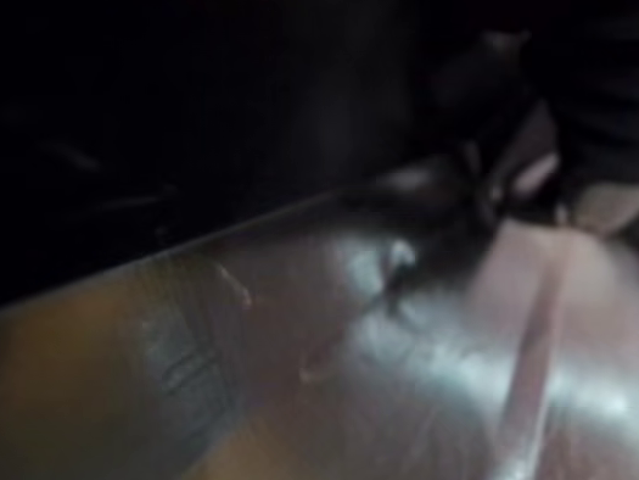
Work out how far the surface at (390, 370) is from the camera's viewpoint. Roughly 6.9 cm.
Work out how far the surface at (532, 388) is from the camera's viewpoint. Roughly 7.2 cm.
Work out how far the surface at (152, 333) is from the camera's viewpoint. Roughly 6.5 cm.
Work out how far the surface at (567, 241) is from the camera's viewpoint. Roughly 9.7 cm.
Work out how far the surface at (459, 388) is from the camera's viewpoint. Roughly 7.0 cm.
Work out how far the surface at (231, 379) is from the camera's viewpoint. Roughly 6.4 cm.
